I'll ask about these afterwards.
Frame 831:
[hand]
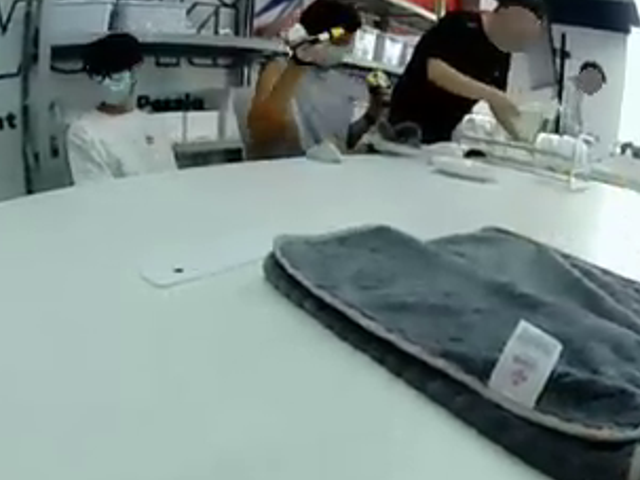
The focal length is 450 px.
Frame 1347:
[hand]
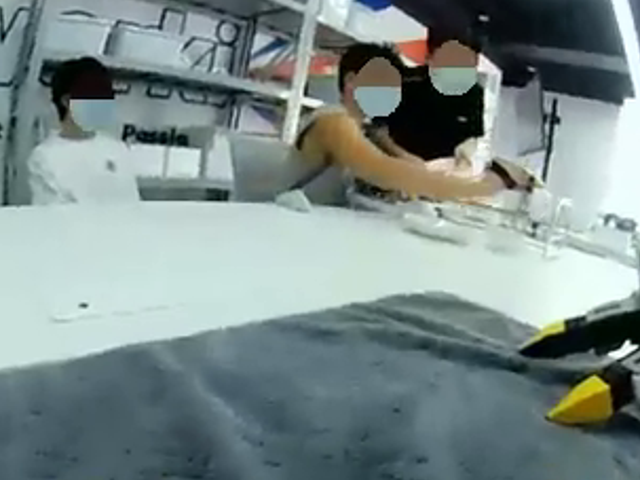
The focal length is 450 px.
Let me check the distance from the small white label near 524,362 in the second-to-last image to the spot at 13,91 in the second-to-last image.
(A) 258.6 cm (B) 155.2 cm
(A)
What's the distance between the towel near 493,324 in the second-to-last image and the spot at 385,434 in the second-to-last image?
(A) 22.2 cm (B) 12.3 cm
(B)
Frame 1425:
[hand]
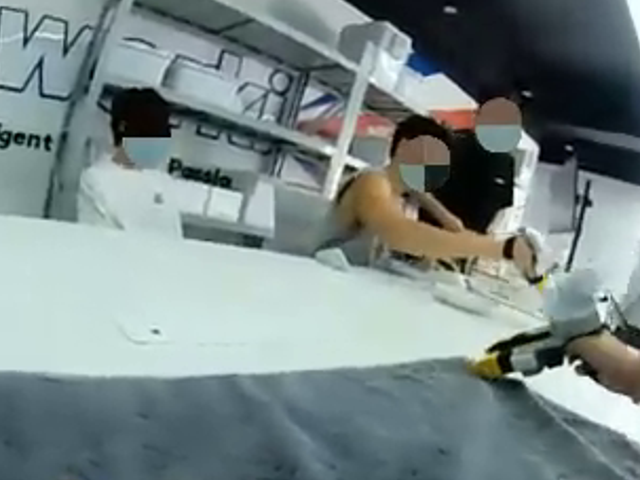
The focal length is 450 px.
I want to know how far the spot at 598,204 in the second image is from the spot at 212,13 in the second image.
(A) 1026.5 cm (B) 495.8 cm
(B)
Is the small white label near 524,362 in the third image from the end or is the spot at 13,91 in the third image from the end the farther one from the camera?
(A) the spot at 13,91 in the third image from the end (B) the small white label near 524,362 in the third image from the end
(A)
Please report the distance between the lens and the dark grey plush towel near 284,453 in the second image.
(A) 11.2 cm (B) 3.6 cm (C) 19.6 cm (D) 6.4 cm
(C)
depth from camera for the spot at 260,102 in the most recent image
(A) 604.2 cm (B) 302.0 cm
(B)
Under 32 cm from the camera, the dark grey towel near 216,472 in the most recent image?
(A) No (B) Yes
(B)
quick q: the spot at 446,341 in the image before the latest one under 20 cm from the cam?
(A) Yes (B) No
(B)
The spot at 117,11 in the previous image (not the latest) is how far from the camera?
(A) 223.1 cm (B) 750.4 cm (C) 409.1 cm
(A)
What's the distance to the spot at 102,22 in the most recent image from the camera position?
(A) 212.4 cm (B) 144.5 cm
(A)
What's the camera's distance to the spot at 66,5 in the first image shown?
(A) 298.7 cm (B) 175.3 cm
(B)
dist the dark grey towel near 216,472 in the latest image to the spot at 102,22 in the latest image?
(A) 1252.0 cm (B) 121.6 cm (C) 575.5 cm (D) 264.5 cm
(D)
